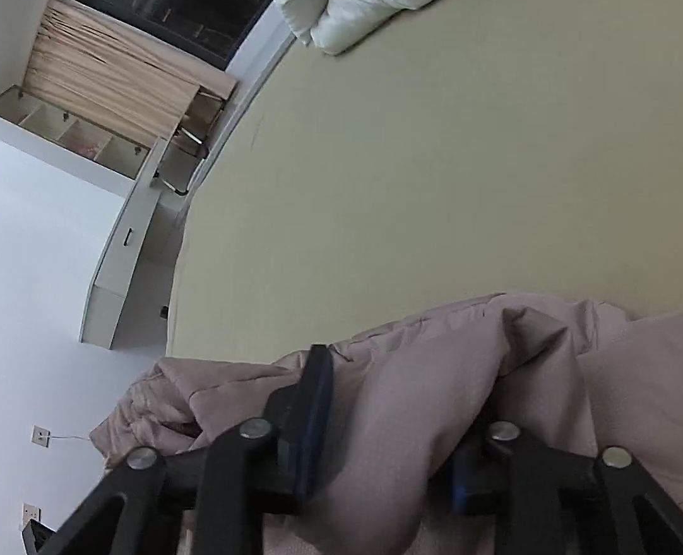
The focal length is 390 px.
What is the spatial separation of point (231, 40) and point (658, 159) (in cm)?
331.5

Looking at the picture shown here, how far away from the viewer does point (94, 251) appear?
2184mm

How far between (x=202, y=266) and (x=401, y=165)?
0.70m

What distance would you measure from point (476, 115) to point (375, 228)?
14.1 centimetres

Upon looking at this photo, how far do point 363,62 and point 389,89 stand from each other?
0.506 ft

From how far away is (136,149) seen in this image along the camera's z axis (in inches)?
103.35

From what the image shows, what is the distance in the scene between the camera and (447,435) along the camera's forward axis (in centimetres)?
8.2

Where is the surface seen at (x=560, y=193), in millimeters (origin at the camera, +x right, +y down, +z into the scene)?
(135, -51, 211)

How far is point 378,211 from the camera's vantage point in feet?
1.24

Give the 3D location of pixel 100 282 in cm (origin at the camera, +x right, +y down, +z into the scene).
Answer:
(-115.6, 4.0, 161.7)

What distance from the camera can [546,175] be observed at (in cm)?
22.4

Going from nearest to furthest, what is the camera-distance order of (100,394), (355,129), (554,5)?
(554,5) < (355,129) < (100,394)

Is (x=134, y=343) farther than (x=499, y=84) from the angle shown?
Yes

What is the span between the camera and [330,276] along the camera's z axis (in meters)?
0.41

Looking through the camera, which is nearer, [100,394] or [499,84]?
[499,84]

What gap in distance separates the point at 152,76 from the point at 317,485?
3.10 metres

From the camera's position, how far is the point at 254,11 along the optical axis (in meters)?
2.59

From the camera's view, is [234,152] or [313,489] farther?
[234,152]

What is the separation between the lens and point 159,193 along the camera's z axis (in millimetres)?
2217

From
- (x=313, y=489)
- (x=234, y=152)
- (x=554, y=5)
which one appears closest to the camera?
(x=313, y=489)

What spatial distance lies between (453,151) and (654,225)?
0.628 ft

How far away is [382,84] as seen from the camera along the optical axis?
1.563 ft

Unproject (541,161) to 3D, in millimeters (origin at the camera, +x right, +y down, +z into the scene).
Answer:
(134, -77, 230)
